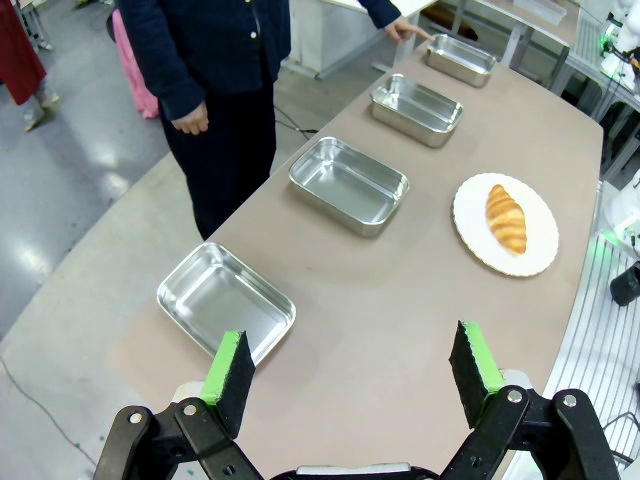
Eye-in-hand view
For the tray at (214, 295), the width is 129 millimeters.
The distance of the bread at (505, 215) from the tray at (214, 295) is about 511 millimeters.
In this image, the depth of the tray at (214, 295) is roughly 528 millimeters.
